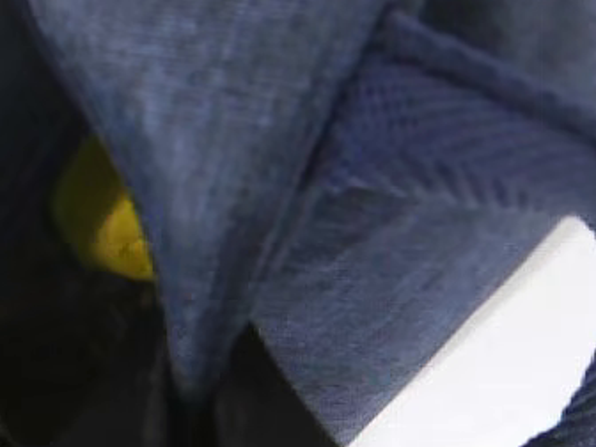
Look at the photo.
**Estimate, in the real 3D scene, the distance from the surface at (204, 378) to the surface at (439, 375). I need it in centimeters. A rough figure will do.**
~22 centimeters.

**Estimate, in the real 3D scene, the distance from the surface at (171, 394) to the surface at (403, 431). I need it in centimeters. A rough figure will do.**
~23 centimeters.

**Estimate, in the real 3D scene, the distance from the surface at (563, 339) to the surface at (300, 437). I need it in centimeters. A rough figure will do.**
~23 centimeters.

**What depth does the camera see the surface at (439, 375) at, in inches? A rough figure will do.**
~12 inches.

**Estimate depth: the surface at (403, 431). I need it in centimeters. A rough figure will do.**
~32 centimeters.

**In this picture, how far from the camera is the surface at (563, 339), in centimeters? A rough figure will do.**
~30 centimeters.

